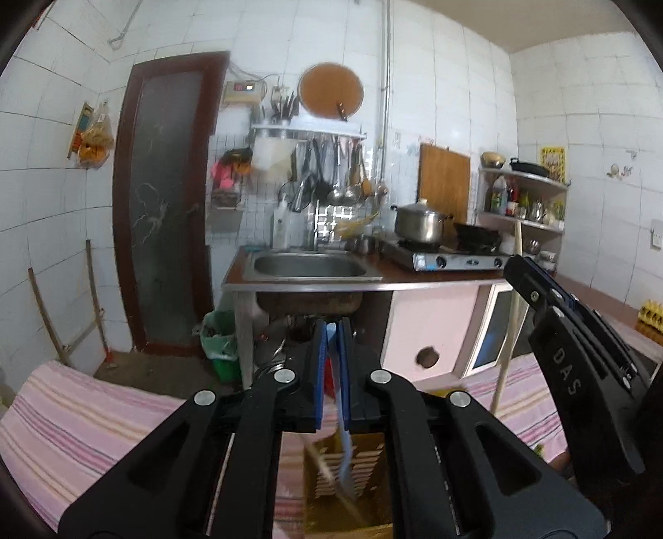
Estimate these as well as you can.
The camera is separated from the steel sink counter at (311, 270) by 1.011 metres.
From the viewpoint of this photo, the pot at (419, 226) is 1.089 metres away.
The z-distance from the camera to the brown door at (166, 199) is 1.159 metres.
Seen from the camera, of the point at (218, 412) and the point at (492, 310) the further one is the point at (492, 310).
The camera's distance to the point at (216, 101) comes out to 1.063 metres.
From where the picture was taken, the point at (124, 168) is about 1.028 metres away.
